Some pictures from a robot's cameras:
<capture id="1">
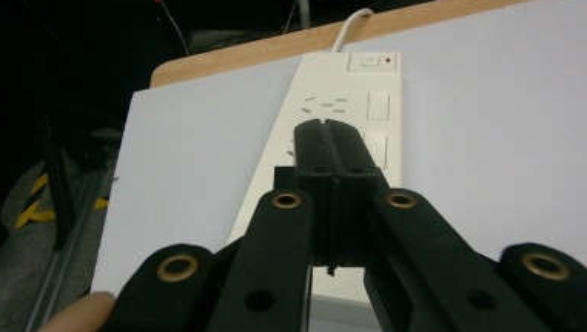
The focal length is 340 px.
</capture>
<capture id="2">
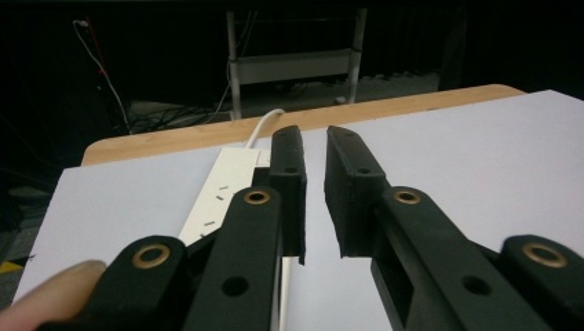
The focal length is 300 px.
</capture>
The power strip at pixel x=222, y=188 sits 277mm from the camera.
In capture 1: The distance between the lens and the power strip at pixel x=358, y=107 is 238mm.
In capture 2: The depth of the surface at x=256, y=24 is 1962mm.
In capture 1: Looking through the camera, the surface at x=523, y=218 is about 185mm away.
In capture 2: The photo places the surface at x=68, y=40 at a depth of 1151mm.
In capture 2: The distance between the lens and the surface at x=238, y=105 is 1739mm.
